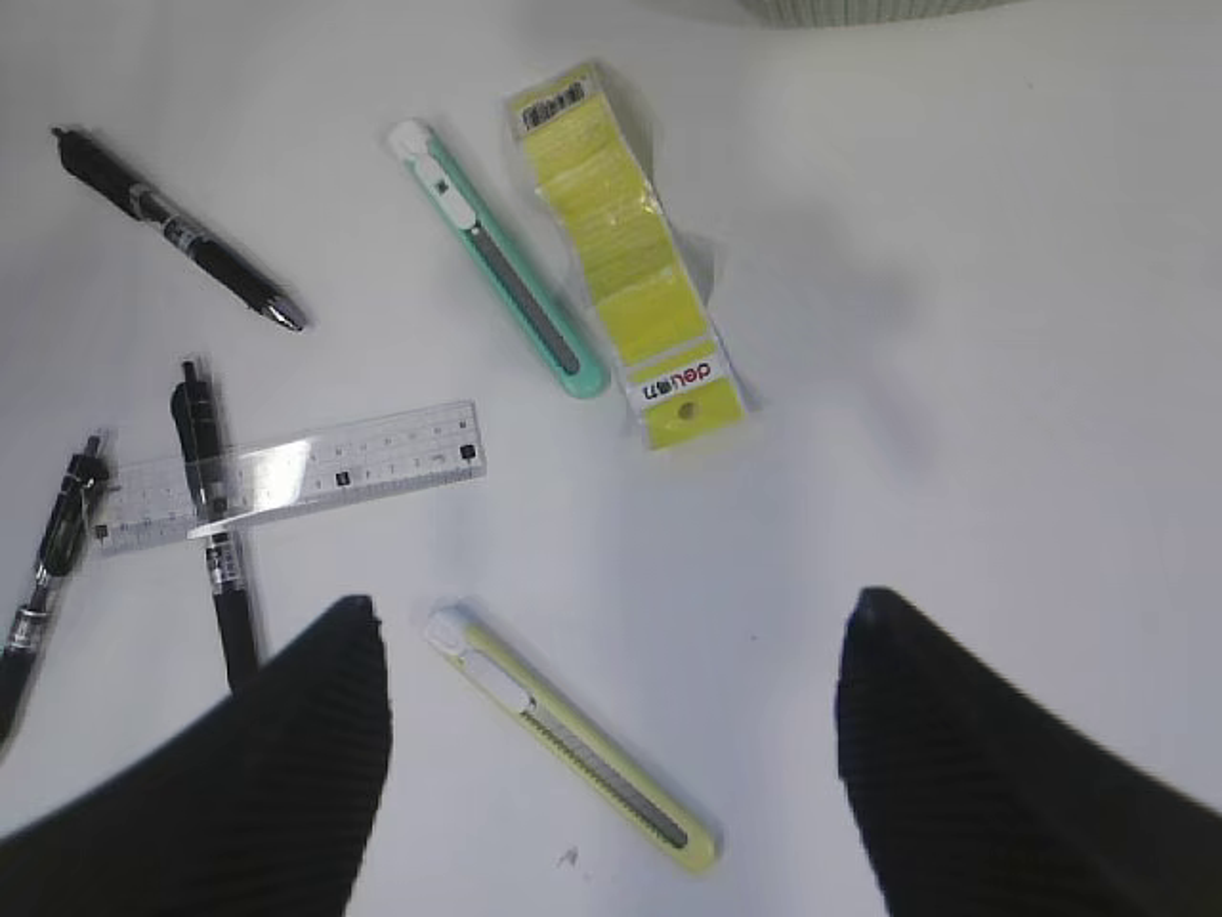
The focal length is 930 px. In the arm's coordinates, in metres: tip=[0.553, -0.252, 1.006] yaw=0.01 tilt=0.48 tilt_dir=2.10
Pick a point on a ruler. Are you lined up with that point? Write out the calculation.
Ruler: at (417, 449)
Going straight down, the gripper lands at: (747, 487)
Offset right in the picture ≈ -0.126 m
Offset up in the picture ≈ 0.013 m
Picture right, in the arm's axes = (cos(yaw), sin(yaw)) = (cos(0.01), sin(0.01)) = (1.000, 0.010)
Picture up, in the arm's axes = (-sin(yaw), cos(yaw)) = (-0.010, 1.000)
Move = offset right × picture right + offset up × picture up = -0.126 × (1.000, 0.010) + 0.013 × (-0.010, 1.000) = (-0.126, 0.012) m
Goal = tip + move = (0.553, -0.252) + (-0.126, 0.012) = (0.427, -0.240) m
Length of the move = √((-0.126)² + 0.012²) = 0.127 m
Lined up (within 0.02 m)? 0.127 ≥ 0.02, so no
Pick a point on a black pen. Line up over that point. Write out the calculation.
Black pen: at (83, 157)
Going straight down, the gripper lands at: (747, 487)
Offset right in the picture ≈ -0.275 m
Offset up in the picture ≈ 0.135 m
Picture right, in the arm's axes = (cos(yaw), sin(yaw)) = (cos(0.01), sin(0.01)) = (1.000, 0.010)
Picture up, in the arm's axes = (-sin(yaw), cos(yaw)) = (-0.010, 1.000)
Move = offset right × picture right + offset up × picture up = -0.275 × (1.000, 0.010) + 0.135 × (-0.010, 1.000) = (-0.276, 0.132) m
Goal = tip + move = (0.553, -0.252) + (-0.276, 0.132) = (0.277, -0.120) m
Length of the move = √((-0.276)² + 0.132²) = 0.306 m
Lined up already (within 0.02 m)? 0.306 ≥ 0.02, so no
